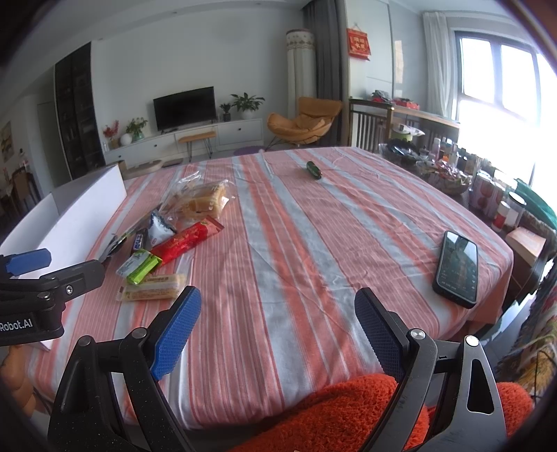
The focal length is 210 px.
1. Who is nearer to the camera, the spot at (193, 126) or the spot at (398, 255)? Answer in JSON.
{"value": "spot at (398, 255)"}
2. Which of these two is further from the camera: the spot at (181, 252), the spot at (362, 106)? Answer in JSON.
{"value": "spot at (362, 106)"}
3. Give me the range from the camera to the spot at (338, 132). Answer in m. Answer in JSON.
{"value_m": 2.42}
